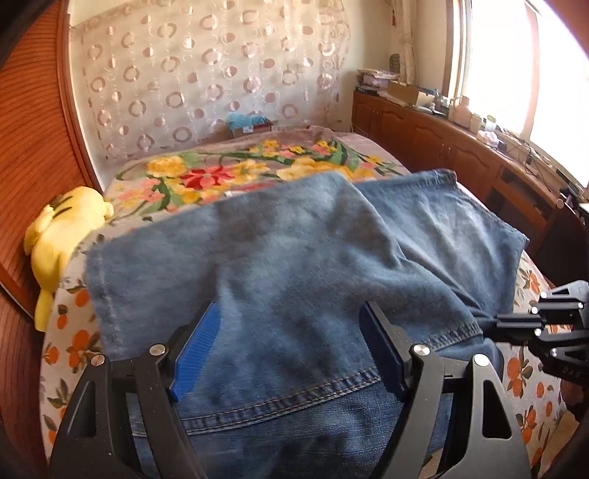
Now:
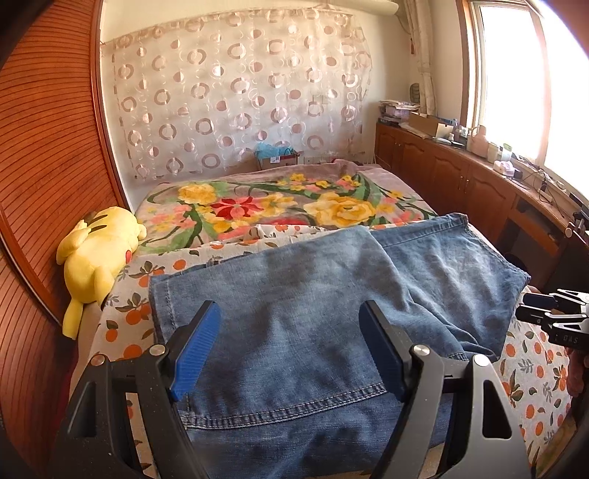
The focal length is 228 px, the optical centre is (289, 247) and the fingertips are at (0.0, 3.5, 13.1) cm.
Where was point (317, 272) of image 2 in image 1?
[279, 222]
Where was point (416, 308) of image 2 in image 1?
[411, 266]
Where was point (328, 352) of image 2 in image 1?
[297, 326]
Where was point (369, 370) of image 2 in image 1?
[354, 350]
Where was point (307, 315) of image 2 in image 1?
[267, 279]
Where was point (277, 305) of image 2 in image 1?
[227, 267]
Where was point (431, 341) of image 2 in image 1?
[435, 308]
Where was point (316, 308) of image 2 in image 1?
[279, 269]
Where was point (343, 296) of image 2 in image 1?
[315, 253]
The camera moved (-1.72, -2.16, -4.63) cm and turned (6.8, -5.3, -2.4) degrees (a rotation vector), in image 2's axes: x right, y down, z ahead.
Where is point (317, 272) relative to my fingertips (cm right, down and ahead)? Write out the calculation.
In image 1: (279, 222)
Lens distortion: small
Corrected for the turn = (279, 222) rotated by (-6.8, 5.3, 2.4) degrees = (301, 249)
Shift in y = 249 - 272 = -23 px
Pixels from centre = 249 - 247 = 2 px
Depth = (focal length × move down - pixels from centre × move ahead) / shift = (228 × (-2.16) - 2 × (-4.63)) / (-23) = (-492.48 - (-9.26)) / (-23) = -483.22 / (-23) = 21.0 cm
Right of the camera = (x - centre x) × depth / focal length = (317 - 289) × 21.0 / 228 = 2.6 cm
Down from the camera = (y - centre y) × depth / focal length = (272 - 247) × 21.0 / 228 = 2.3 cm
From the fingertips = (right, down, depth) - fingertips = (2.6, 2.3, 21.0) - (0.0, 3.5, 13.1) = (2.6, -1.2, 7.9) cm
Would closing now pinch that exact spot? no
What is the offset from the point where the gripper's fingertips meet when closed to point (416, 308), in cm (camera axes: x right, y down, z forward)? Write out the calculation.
In image 1: (411, 266)
Lens distortion: too large to triangulate
Depth by eye ≈ 19.1 cm
Right of the camera ≈ 12.4 cm
Down from the camera ≈ 5.9 cm
From the fingertips = (right, down, depth) - fingertips = (12.4, 5.9, 19.1) - (0.0, 3.5, 13.1) = (12.4, 2.4, 6.0) cm
Would closing now pinch that exact spot? no
